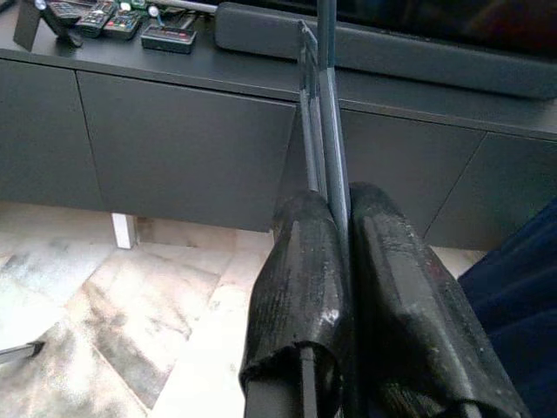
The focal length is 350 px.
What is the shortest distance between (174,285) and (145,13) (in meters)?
0.66

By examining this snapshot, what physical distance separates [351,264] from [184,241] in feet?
3.42

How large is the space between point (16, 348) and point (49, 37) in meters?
0.61

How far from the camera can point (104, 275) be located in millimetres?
931

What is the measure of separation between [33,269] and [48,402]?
361 mm

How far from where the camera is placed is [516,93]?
81.0 cm

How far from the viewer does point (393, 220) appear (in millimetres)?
69

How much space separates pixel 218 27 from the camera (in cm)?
68.5

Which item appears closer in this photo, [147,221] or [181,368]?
[181,368]

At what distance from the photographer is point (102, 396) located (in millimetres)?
716

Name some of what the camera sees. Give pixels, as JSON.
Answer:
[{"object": "thin grey hanger", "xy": [317, 97]}]

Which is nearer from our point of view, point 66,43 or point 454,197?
point 66,43

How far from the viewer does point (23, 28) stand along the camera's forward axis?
1.938 feet

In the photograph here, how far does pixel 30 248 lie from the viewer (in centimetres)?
96.0

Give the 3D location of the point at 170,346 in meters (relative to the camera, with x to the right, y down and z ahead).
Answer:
(-0.252, 0.330, 0.817)

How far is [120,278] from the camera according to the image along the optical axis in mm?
932

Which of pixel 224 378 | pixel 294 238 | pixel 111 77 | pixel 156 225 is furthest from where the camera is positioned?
pixel 156 225

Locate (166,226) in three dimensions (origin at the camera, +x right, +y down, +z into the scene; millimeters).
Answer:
(-349, 69, 1100)
